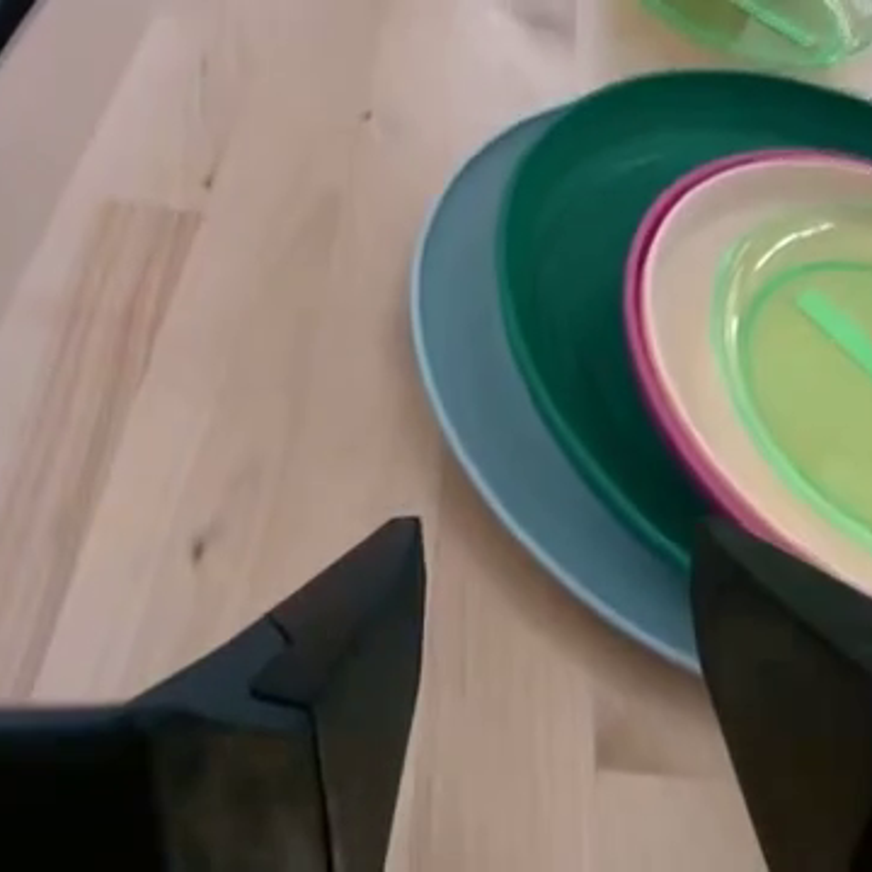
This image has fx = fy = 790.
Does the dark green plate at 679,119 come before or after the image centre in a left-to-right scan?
after
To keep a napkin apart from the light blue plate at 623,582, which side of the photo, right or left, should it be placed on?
left
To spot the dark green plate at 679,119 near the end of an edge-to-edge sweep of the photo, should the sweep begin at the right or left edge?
left
